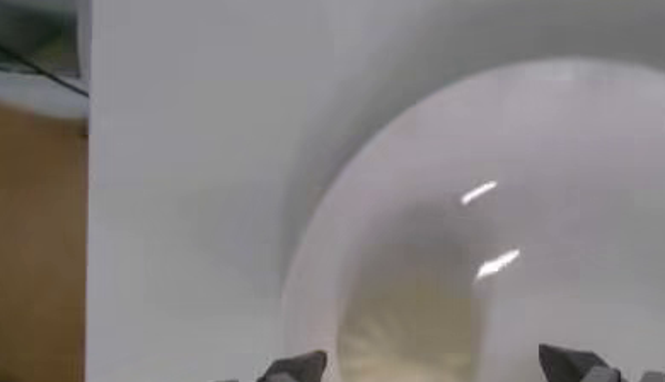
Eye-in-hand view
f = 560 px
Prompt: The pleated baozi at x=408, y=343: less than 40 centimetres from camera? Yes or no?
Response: Yes.

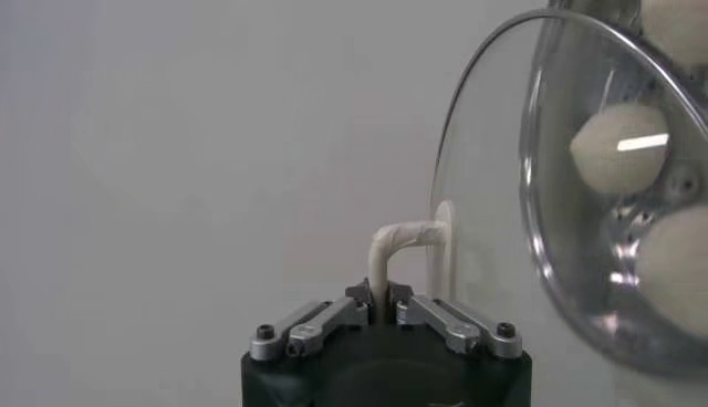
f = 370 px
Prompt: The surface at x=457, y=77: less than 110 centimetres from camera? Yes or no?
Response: Yes.

